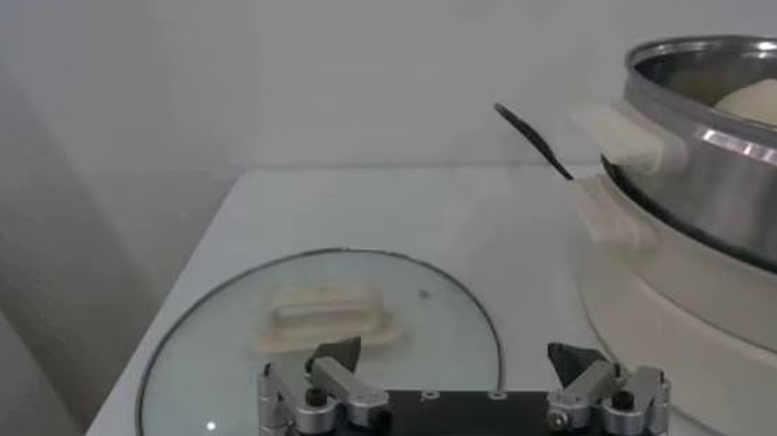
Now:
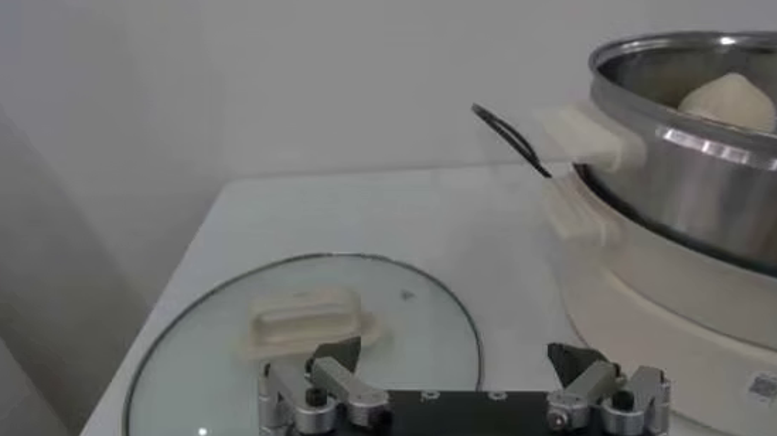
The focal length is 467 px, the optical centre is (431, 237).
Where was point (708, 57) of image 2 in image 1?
[745, 62]
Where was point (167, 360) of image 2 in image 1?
[181, 350]
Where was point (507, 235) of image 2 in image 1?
[526, 237]
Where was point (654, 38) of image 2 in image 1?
[690, 41]
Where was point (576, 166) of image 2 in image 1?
[608, 167]
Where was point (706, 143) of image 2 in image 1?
[749, 146]
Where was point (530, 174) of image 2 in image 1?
[552, 176]
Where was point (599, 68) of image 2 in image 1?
[636, 67]
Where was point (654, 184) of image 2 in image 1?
[694, 188]
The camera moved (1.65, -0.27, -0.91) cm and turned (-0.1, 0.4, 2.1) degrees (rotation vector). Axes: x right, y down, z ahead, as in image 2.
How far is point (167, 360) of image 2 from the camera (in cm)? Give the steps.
Match in image 1: (181, 350)
Lens distortion: small
With the camera's turn undone = (181, 350) rotated by (0.1, -0.4, -2.1) degrees = (181, 359)
Shift in x = 181 − 167 = 14 px
Pixels from centre = 181 − 431 = -250 px
Depth = (focal length × move right − pixels from centre × move ahead) ÷ shift = (467 × 1.65 − (-250) × (-0.91)) ÷ 14 = (770.55 − 227.5) ÷ 14 = 543.05 ÷ 14 = 38.8 cm
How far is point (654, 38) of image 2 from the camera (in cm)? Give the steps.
Match in image 1: (690, 41)
Lens distortion: small
With the camera's turn undone = (690, 41) rotated by (0.1, -0.4, -2.1) degrees = (679, 32)
Shift in x = 679 − 654 = 25 px
Pixels from centre = 679 − 431 = 248 px
Depth = (focal length × move right − pixels from centre × move ahead) ÷ shift = (467 × 1.65 − 248 × (-0.91)) ÷ 25 = (770.55 − (-225.68)) ÷ 25 = 996.23 ÷ 25 = 39.8 cm
